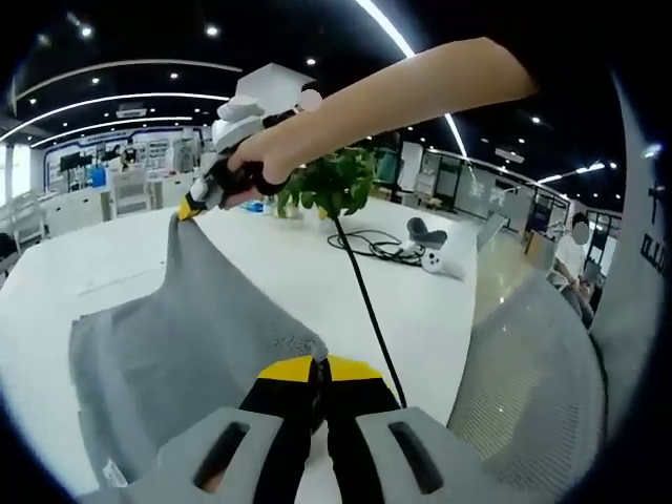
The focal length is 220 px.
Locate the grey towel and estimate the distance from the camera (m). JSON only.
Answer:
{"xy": [189, 336], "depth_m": 0.248}

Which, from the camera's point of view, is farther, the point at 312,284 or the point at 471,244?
the point at 471,244

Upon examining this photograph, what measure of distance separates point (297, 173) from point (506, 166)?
656.4 centimetres

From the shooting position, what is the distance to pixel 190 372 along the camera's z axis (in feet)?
0.67

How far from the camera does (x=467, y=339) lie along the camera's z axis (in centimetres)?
32.7

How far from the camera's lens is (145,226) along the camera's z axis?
60.4cm

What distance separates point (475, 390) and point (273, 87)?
12.625 ft

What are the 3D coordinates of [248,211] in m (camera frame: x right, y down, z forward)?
(-0.340, -0.186, 0.894)

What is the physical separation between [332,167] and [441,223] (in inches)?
38.88

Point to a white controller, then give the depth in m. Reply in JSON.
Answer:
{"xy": [433, 257], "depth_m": 0.588}

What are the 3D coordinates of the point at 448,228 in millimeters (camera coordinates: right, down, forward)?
(730, -163, 1201)

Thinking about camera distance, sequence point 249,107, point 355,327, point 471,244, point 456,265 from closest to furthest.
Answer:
1. point 249,107
2. point 355,327
3. point 456,265
4. point 471,244

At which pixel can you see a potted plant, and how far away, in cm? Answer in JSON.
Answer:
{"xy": [334, 181], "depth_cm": 67.2}

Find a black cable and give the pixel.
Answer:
(369, 305)

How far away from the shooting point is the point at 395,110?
6.26 inches

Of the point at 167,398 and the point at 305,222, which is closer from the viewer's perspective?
the point at 167,398

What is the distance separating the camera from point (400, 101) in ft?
0.49

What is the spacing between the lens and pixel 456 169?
516.9 cm

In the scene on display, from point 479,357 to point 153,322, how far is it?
20.23 inches

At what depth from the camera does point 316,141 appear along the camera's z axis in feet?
0.64

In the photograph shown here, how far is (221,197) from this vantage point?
0.882 feet

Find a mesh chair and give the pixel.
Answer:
[536, 389]
